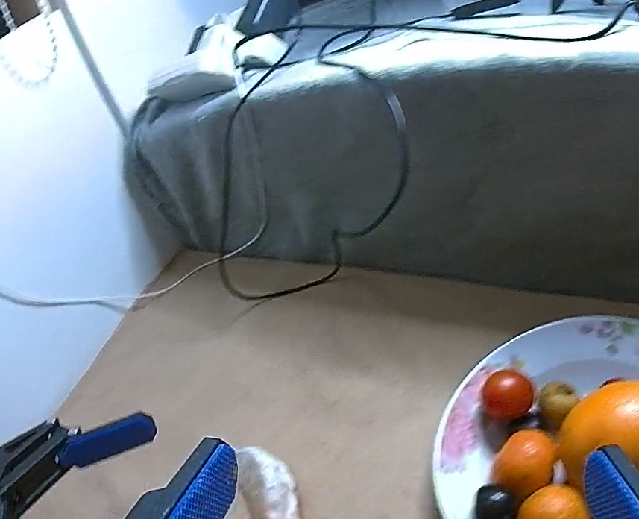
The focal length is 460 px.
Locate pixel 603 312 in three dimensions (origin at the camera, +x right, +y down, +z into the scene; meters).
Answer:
(0.203, 0.034, 0.284)

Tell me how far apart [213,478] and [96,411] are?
421mm

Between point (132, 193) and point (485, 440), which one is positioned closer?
point (485, 440)

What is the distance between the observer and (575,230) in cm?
27.2

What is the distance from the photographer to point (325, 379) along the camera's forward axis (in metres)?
0.348

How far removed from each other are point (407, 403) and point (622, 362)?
0.485ft

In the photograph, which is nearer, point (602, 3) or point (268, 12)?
point (602, 3)

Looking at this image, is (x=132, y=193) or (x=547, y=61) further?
(x=132, y=193)

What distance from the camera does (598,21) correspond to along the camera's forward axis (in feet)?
0.798

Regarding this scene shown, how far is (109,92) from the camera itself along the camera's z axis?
1.634ft

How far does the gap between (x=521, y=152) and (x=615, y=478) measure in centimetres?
22.4

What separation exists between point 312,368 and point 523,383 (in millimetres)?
182

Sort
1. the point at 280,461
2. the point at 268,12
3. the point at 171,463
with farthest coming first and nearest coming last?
the point at 268,12
the point at 171,463
the point at 280,461

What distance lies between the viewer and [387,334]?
35.8cm

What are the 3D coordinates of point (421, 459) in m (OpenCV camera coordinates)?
(0.061, 0.125, 0.262)

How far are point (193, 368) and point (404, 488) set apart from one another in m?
0.250

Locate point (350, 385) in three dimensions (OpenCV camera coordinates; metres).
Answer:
(0.022, 0.093, 0.333)

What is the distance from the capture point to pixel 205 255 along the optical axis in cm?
59.1

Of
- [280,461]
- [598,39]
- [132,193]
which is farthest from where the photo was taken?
[132,193]

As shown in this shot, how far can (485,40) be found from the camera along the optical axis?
25.5 cm

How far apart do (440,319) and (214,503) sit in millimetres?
279

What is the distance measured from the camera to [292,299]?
0.445 metres

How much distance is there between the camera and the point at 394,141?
31.5 centimetres
